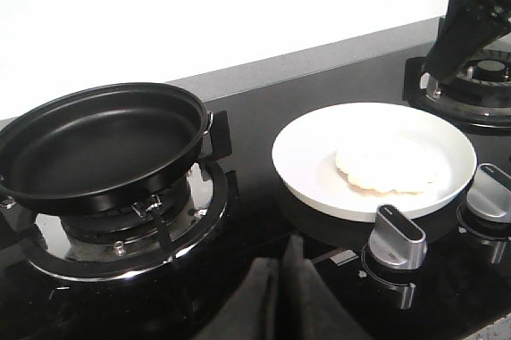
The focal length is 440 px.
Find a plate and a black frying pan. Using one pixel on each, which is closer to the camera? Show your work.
Plate: at (305, 148), depth ≈ 43.4 cm
Black frying pan: at (94, 150), depth ≈ 36.7 cm
Compare the depths: 36.7 < 43.4
Closer to the camera: black frying pan
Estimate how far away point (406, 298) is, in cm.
30.3
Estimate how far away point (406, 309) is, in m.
0.297
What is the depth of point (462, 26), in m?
0.384
